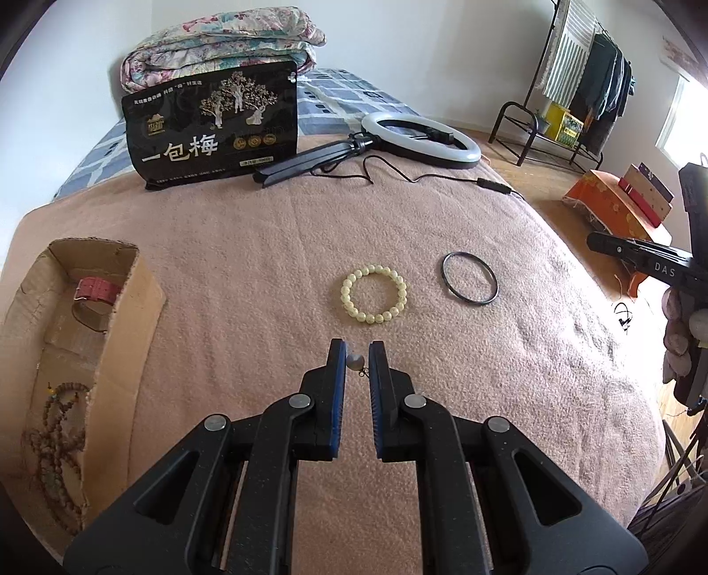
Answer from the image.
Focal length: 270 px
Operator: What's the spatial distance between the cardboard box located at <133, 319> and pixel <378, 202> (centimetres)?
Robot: Roughly 29.2cm.
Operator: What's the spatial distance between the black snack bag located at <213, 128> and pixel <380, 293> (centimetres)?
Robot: Roughly 28.7cm.
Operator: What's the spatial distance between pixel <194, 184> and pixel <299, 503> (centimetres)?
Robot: Roughly 38.0cm.
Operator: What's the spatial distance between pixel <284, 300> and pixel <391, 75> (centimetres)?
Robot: Roughly 165.6cm.
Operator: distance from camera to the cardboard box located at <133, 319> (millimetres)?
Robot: Roughly 147mm.
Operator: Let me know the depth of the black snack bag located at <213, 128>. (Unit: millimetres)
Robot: Roughly 273mm.
